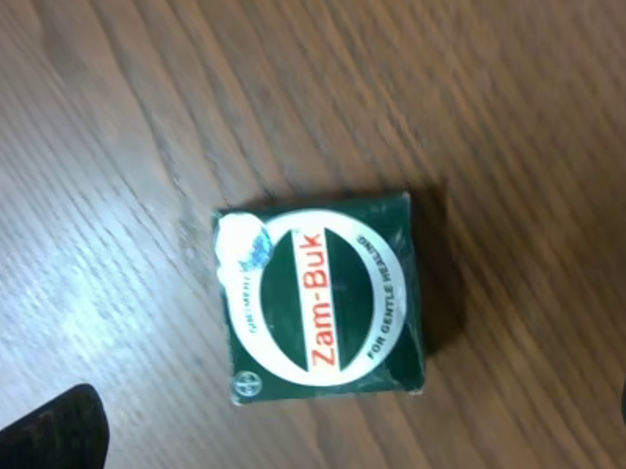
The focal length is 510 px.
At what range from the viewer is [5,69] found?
19.1 cm

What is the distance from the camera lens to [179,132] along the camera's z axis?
7.30 inches

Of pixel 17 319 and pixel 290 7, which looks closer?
pixel 290 7

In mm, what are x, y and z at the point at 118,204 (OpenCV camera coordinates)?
(-71, -11, 191)

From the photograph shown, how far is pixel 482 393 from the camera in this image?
0.599 ft

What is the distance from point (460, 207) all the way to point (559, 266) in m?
0.041

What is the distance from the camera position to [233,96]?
0.596ft

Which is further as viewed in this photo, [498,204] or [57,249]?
[57,249]

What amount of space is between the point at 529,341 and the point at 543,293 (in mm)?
18

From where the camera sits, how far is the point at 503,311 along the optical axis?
17.8cm

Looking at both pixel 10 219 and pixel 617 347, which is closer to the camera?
pixel 617 347

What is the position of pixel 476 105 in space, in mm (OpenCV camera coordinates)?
(57, -45, 172)

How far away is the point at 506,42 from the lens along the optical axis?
169 mm

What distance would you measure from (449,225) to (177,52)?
11.4cm

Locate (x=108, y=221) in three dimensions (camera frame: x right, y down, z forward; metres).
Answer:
(-0.074, -0.005, 0.192)

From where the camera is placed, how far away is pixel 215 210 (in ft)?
0.611

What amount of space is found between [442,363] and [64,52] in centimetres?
17.7

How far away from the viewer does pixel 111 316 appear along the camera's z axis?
0.642 feet

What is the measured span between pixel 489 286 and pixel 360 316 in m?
0.054

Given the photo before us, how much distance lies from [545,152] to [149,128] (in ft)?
0.461

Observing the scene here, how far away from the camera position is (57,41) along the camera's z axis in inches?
7.37
